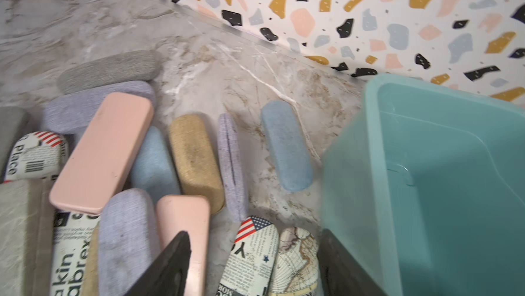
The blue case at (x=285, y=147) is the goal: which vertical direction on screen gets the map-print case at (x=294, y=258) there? up
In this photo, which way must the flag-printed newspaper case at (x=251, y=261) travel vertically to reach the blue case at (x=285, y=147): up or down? up
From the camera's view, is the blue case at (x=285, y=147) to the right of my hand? Yes.
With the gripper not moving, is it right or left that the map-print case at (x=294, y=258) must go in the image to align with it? left
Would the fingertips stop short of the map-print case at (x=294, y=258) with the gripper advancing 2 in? Yes.
